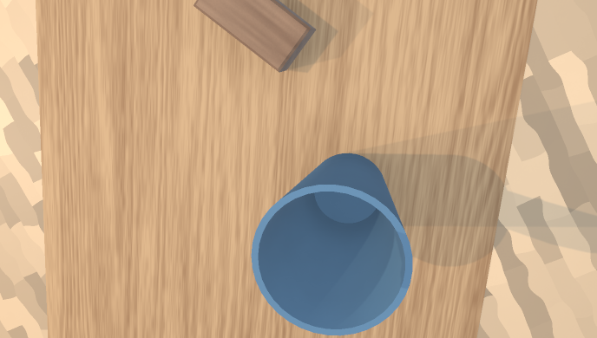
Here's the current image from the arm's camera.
* **distance from camera to the point at (531, 126):** 302 mm.
* **the block at (253, 16) distance from lens:** 286 mm.
* **the cup at (334, 250) camera distance:** 294 mm.
* **the point at (422, 120) distance from viewpoint:** 311 mm.
